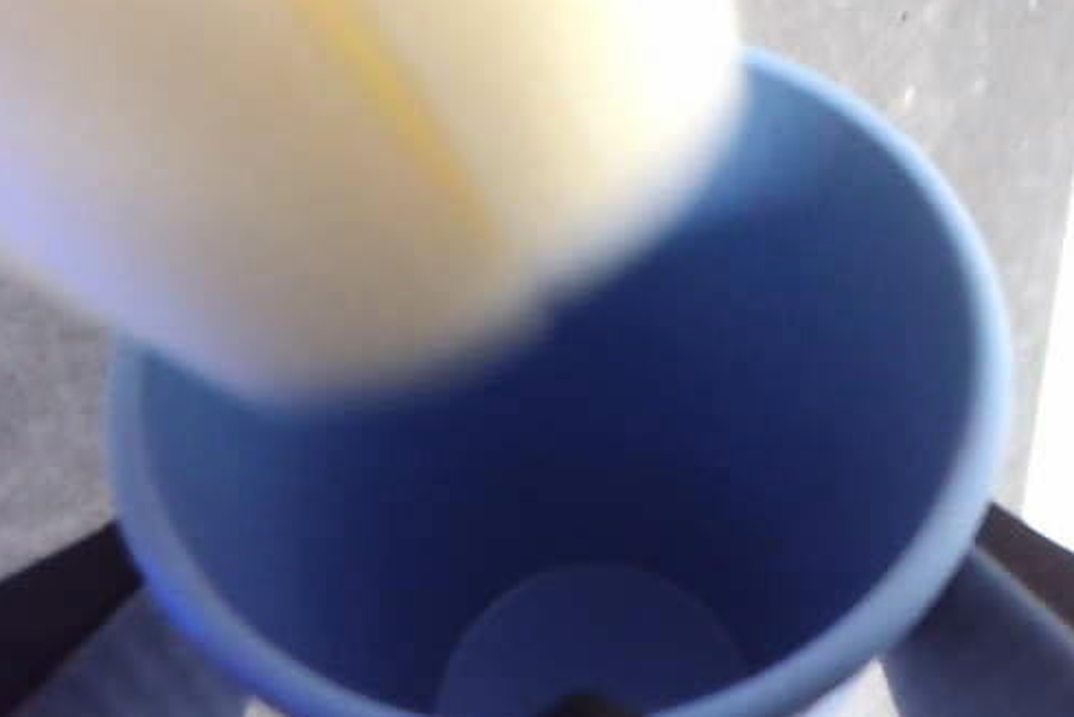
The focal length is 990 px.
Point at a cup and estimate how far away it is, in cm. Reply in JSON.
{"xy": [713, 487], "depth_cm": 14.1}
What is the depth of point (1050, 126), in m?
0.620
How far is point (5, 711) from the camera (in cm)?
8.0
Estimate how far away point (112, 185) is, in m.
0.080
